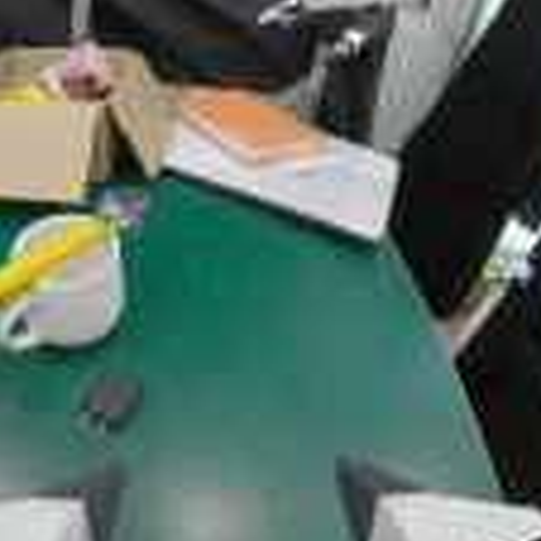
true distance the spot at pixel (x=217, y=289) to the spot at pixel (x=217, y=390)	11.8 cm
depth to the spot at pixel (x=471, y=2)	102.4 cm
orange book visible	yes
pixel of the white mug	(x=69, y=289)
